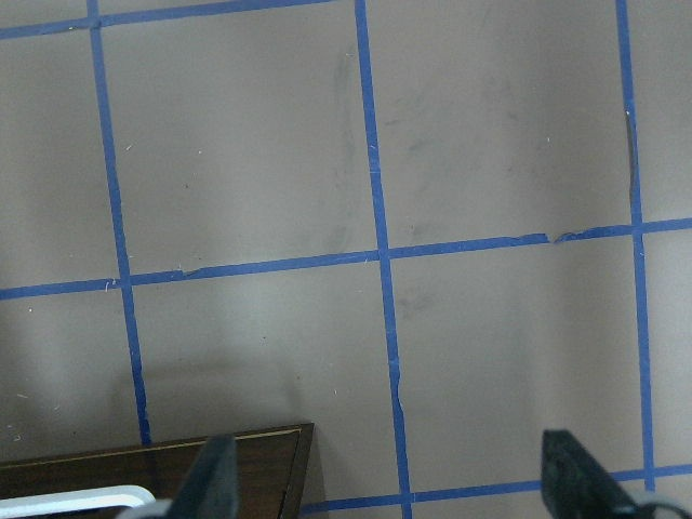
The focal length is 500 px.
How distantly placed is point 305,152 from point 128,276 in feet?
0.670

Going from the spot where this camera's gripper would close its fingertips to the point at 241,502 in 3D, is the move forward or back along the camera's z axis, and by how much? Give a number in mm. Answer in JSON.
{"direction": "forward", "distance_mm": 206}

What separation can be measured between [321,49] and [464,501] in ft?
1.481

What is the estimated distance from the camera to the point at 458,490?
1.605 ft

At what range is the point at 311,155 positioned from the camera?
46.6cm

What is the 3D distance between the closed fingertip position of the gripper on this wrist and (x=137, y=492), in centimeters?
27.6

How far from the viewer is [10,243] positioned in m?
0.473

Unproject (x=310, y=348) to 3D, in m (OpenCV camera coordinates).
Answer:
(-0.035, 0.083, 0.480)

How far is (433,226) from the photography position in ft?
1.543

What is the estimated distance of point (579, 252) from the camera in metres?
0.471

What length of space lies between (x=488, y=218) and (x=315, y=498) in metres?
0.318

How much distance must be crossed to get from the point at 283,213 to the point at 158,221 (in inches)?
4.65

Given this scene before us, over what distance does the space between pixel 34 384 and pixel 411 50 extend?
0.478 m

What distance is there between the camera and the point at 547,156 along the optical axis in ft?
1.525

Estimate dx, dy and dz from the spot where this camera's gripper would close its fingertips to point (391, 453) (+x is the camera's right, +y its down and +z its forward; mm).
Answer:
(31, 129, 326)

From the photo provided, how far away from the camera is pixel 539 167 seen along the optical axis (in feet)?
1.528

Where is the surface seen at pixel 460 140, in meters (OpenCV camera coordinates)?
(0.104, -0.112, 0.464)

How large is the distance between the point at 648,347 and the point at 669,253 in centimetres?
9.2

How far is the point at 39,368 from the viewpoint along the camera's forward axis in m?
0.481

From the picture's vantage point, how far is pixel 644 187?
0.466m

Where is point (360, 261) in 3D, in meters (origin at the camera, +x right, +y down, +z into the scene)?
(0.012, 0.000, 0.473)

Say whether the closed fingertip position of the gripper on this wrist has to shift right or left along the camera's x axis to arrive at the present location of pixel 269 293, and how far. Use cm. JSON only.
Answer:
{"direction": "left", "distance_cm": 8.6}
